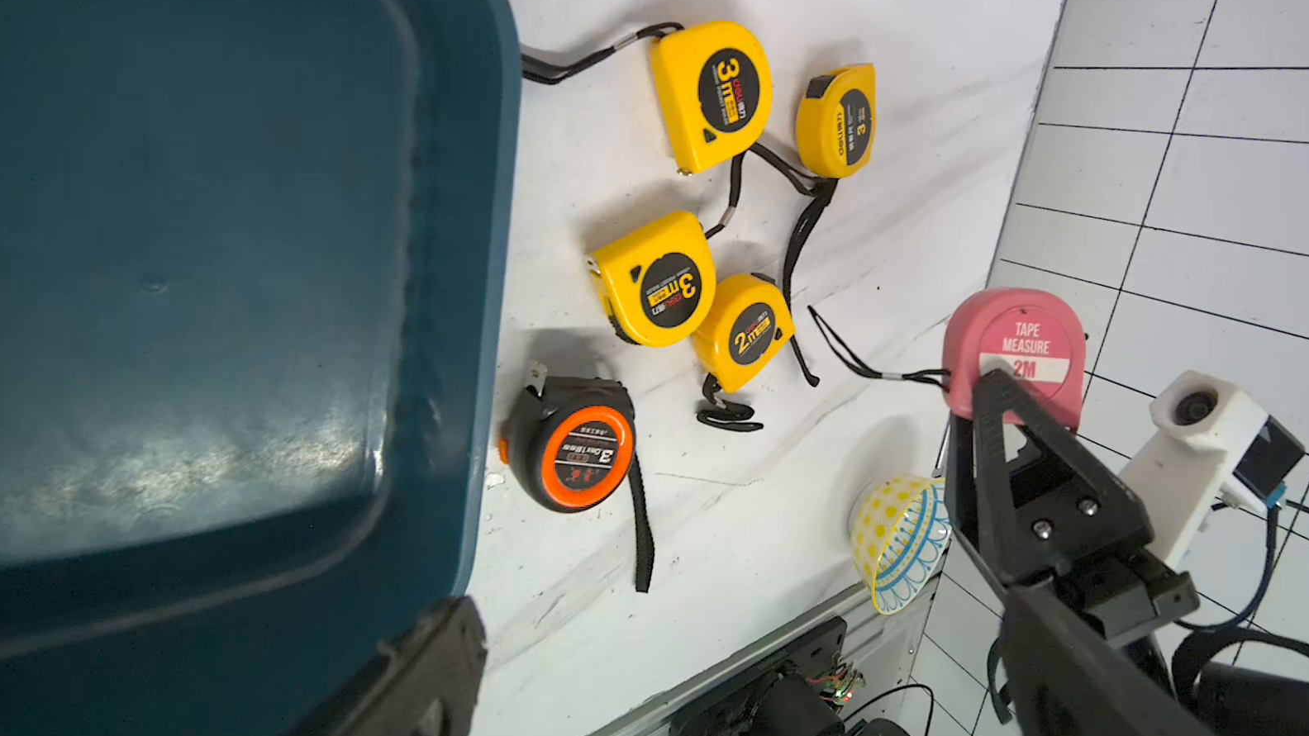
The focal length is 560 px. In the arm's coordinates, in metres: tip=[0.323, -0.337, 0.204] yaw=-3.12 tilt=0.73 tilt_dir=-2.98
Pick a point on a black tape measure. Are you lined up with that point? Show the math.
Black tape measure: pixel (568, 438)
Spot straight below the gripper: (468, 355)
Gap right in the picture ≈ 0.042 m
Gap up in the picture ≈ -0.061 m
Picture right, in the arm's axes = (cos(yaw), sin(yaw)) = (cos(-3.12), sin(-3.12)) = (-1.000, -0.022)
Picture up, in the arm's axes = (-sin(yaw), cos(yaw)) = (0.022, -1.000)
Move = gap right × picture right + gap up × picture up = 0.042 × (-1.000, -0.022) + (-0.061) × (0.022, -1.000) = (-0.043, 0.060) m
Goal = tip + move = (0.323, -0.337) + (-0.043, 0.060) = (0.280, -0.277) m
Distance to move = √((-0.043)² + 0.060²) = 0.074 m
Lined up (within 0.02 m)? 0.074 ≥ 0.02, so no
